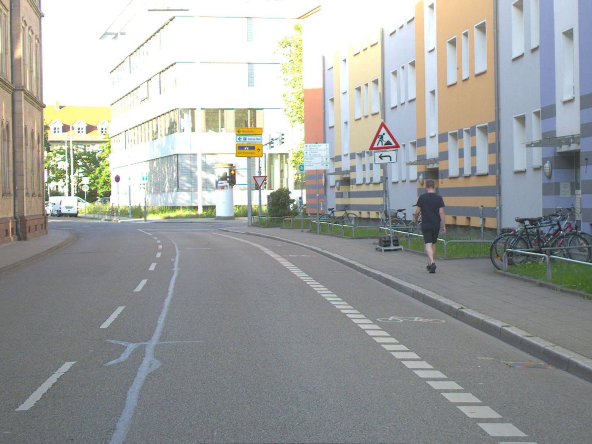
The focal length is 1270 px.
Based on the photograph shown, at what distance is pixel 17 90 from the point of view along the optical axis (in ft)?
154

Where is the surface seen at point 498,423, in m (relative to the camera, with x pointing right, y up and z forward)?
(1.44, -1.42, 9.01)

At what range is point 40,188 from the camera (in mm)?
52336

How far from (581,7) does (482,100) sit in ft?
31.8

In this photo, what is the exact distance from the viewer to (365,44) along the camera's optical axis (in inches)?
2146

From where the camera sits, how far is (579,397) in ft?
33.7

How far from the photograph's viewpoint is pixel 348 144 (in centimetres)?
5844

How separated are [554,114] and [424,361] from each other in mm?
16948

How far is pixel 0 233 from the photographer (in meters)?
41.5

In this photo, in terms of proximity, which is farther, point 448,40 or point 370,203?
point 370,203

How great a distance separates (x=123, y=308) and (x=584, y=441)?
10692 mm

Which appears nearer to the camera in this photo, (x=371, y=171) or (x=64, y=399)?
(x=64, y=399)

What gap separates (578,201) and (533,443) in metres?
19.8

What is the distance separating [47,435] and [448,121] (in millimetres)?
32574

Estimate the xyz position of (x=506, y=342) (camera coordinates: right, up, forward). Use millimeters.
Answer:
(2388, -1352, 14385)

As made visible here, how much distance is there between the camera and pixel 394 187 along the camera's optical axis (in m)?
49.3

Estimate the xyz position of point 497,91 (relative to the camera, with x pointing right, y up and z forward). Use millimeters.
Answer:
(5429, 3499, 34190)

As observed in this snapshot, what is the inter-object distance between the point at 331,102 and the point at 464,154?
34.3m

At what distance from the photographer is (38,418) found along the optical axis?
925 cm

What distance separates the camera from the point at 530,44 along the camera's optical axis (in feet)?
102

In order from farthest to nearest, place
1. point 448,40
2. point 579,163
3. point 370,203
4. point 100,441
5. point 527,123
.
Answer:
point 370,203 > point 448,40 > point 527,123 > point 579,163 > point 100,441

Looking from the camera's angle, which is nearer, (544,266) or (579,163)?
(544,266)

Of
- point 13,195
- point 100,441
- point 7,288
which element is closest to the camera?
point 100,441
